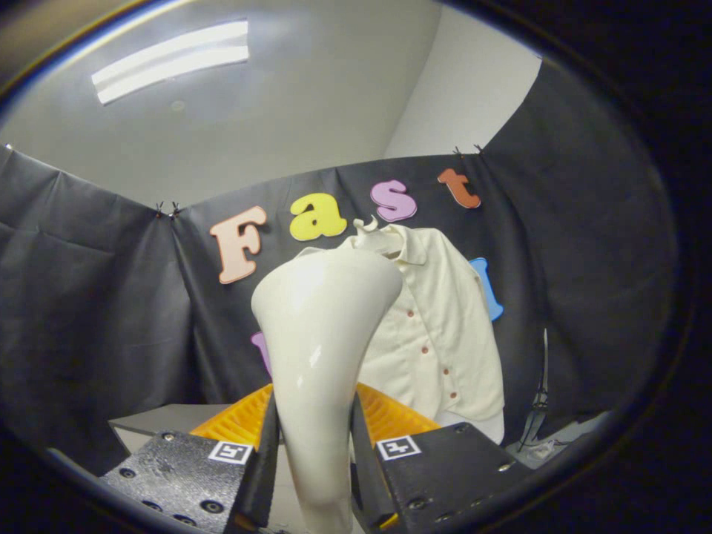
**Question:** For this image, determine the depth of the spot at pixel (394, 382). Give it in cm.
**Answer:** 43.6 cm

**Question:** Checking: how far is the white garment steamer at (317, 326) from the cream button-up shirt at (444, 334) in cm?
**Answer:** 45.8 cm

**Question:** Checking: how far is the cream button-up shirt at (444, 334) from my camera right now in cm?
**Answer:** 49.3 cm

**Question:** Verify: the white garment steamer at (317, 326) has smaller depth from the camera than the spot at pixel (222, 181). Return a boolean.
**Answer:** true

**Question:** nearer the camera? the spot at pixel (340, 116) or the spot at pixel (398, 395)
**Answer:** the spot at pixel (398, 395)

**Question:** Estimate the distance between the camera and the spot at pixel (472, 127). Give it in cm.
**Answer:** 126.7 cm

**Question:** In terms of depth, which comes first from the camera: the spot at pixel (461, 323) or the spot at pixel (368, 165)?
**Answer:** the spot at pixel (461, 323)

